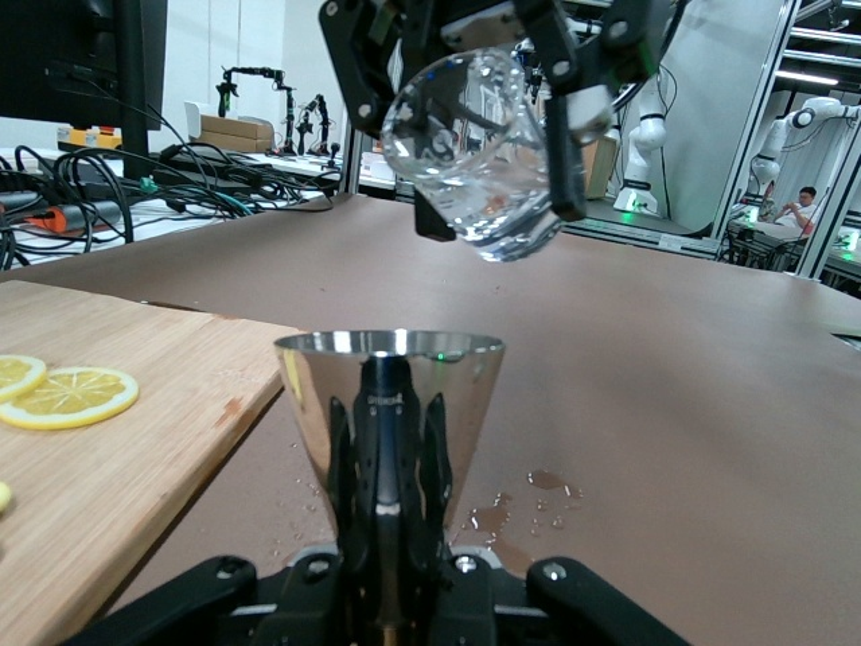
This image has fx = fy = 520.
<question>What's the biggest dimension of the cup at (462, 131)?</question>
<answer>0.090 metres</answer>
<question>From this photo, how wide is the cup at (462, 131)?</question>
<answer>0.059 metres</answer>
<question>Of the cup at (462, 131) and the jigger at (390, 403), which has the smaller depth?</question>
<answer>The jigger</answer>
